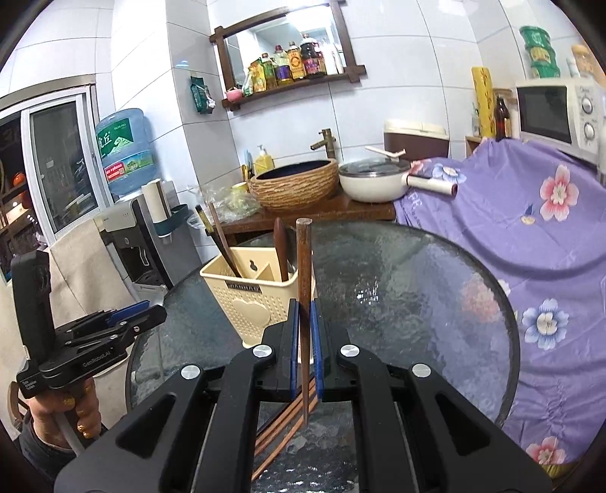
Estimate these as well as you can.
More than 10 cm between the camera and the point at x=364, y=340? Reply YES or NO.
YES

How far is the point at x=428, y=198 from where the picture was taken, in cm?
approximately 68.9 cm

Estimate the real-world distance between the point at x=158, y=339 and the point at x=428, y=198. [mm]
approximately 865 mm

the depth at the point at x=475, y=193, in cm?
approximately 58.1 cm

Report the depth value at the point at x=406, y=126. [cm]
approximately 81.9 cm

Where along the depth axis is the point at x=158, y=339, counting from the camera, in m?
approximately 0.401 m

